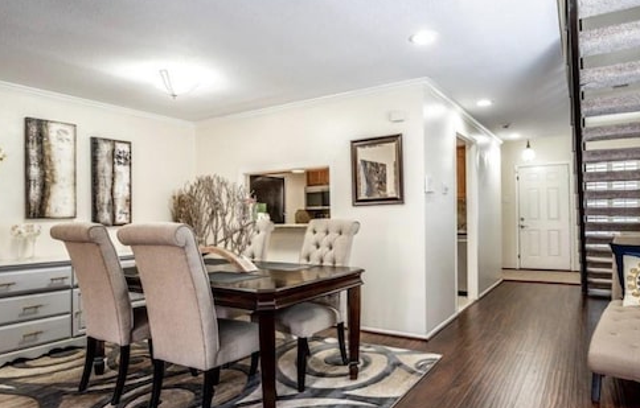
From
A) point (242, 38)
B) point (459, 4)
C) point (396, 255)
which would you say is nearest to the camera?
point (459, 4)

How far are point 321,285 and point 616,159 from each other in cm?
323

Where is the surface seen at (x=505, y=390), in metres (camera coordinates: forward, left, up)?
(2.55, -1.17, -1.17)

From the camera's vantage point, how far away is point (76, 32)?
2.86 m

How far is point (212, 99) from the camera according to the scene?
440 cm

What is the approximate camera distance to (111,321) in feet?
8.26

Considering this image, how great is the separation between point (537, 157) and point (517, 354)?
203 inches

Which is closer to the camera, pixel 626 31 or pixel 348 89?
pixel 626 31

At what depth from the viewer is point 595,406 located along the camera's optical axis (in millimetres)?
2273

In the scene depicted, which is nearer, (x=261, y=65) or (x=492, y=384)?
(x=492, y=384)

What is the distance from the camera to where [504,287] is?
6186 mm

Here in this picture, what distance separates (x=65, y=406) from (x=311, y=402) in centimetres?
143

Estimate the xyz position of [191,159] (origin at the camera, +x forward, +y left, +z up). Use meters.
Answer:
(5.40, 1.58, 0.55)

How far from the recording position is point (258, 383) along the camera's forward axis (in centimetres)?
277

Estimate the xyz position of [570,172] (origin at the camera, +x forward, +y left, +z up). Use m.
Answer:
(7.07, -4.32, 0.55)

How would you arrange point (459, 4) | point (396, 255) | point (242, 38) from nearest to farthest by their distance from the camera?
point (459, 4) < point (242, 38) < point (396, 255)

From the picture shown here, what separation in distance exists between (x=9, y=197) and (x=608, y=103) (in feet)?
16.6

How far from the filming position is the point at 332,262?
3.27 m

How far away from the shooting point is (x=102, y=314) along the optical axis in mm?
2570

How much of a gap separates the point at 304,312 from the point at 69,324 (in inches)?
88.4

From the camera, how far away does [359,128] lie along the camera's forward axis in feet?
13.4

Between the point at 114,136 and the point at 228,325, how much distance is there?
10.4 ft

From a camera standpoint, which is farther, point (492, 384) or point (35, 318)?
point (35, 318)
